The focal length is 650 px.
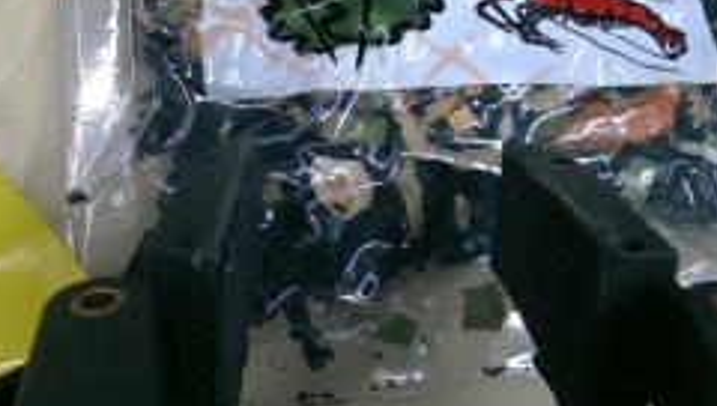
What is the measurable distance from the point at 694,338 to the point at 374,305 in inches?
2.20

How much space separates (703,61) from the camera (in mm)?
128

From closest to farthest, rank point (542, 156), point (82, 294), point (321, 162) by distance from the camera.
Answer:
1. point (82, 294)
2. point (542, 156)
3. point (321, 162)

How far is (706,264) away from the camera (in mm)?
130

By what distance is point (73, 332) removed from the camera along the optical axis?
0.060 m

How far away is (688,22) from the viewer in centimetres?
13.0

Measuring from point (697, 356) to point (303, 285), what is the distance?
2.46 inches

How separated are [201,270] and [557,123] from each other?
79mm

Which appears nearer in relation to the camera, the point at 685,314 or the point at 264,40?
the point at 685,314

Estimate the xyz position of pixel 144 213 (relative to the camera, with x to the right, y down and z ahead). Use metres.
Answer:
(-0.037, 0.002, 0.111)

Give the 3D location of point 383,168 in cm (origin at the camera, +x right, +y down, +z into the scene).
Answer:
(0.4, -0.6, 11.5)

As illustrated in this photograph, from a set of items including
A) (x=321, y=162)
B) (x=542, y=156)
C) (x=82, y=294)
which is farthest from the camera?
(x=321, y=162)

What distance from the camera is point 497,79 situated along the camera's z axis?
0.120 metres

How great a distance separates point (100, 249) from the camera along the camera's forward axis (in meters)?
0.108

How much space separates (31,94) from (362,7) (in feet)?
0.222

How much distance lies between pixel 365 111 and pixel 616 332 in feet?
0.195

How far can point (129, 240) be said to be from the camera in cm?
10.9

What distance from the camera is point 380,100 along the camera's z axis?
0.117 meters

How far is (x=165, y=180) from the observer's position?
111mm

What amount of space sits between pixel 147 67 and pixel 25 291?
43 mm

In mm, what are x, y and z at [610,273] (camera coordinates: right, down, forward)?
(26, 7, 69)

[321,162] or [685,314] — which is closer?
[685,314]
